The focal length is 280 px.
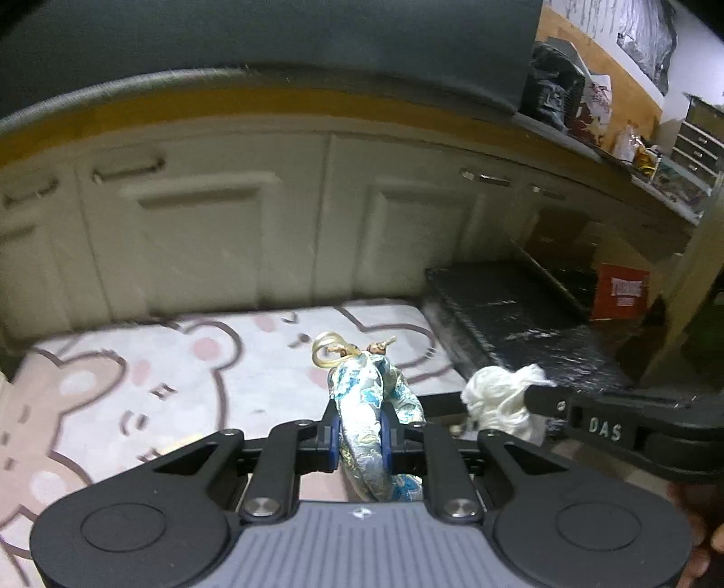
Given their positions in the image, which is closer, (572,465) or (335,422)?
(572,465)

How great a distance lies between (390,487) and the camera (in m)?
0.101

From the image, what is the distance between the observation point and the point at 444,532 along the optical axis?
0.140 ft

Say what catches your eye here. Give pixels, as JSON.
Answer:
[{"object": "cream panelled cabinet fronts", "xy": [235, 235]}]

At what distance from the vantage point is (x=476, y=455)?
78mm

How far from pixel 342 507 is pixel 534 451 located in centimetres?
6.2

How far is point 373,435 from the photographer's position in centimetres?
10.7

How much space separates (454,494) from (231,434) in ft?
0.244

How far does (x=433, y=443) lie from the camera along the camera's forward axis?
8.2 cm

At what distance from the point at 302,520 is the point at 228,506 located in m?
0.031

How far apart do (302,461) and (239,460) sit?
2.2 centimetres

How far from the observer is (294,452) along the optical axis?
76 millimetres

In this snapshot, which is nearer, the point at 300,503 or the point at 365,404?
the point at 300,503

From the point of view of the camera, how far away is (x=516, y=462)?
71 mm

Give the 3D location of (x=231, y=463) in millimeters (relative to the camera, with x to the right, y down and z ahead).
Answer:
(-42, 49, 70)

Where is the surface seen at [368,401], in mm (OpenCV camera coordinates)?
(1, 42, 119)

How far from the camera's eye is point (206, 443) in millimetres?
75

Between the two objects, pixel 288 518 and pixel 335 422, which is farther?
pixel 335 422
